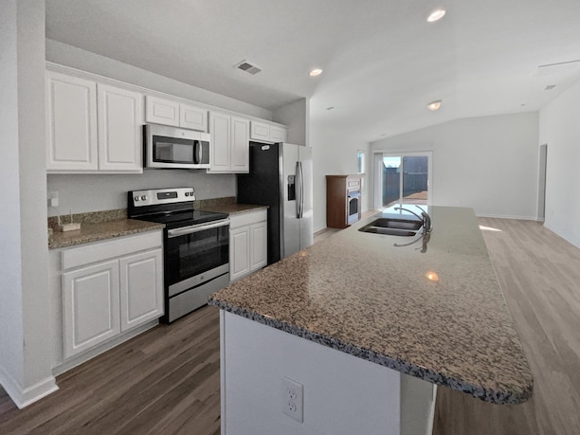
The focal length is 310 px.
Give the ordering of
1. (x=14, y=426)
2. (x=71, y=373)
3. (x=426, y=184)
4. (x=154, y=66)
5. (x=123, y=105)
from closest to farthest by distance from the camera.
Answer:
(x=14, y=426) → (x=71, y=373) → (x=123, y=105) → (x=154, y=66) → (x=426, y=184)

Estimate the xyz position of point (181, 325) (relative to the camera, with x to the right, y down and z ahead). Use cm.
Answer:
(-94, 94, 271)

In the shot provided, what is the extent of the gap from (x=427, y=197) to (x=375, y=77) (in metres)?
6.40

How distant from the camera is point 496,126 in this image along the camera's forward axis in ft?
28.4

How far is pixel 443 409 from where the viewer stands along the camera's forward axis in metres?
1.81

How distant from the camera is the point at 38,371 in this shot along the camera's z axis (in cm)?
183

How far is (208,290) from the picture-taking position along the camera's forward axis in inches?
121

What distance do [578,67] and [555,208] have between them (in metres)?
2.94

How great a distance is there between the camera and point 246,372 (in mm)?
1011

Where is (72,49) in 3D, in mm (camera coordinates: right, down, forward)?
(-1777, -1370, 2511)

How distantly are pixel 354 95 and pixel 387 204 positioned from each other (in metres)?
6.15

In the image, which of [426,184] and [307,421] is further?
[426,184]

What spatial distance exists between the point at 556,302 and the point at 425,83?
362 cm

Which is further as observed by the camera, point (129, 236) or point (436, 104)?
point (436, 104)

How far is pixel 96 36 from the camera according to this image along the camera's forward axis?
7.96 feet

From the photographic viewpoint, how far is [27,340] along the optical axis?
1.78 meters

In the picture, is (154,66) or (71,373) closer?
(71,373)

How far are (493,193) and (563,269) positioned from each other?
525cm

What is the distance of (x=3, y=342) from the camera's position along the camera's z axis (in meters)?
1.96

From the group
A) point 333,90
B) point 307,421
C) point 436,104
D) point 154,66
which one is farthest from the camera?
point 436,104

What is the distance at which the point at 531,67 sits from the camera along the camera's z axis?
16.1 ft

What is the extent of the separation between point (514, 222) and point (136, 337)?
890 cm

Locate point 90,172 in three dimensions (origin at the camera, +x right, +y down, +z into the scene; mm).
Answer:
(-1521, -339, 2353)
